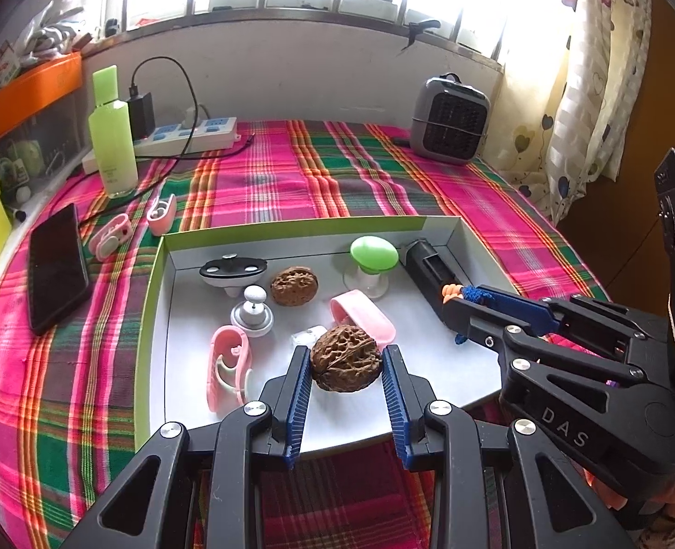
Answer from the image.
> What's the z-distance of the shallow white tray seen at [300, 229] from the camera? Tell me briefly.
Close to 19.7cm.
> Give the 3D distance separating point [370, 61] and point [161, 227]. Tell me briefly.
Close to 50.1cm.
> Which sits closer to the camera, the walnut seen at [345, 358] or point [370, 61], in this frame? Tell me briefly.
Closer: the walnut seen at [345, 358]
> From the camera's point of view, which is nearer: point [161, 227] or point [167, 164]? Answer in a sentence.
That's point [161, 227].
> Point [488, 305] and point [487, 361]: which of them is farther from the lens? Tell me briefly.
point [487, 361]
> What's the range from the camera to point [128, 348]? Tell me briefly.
Roughly 14.4cm.
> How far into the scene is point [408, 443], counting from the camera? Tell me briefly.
6.7cm, roughly.
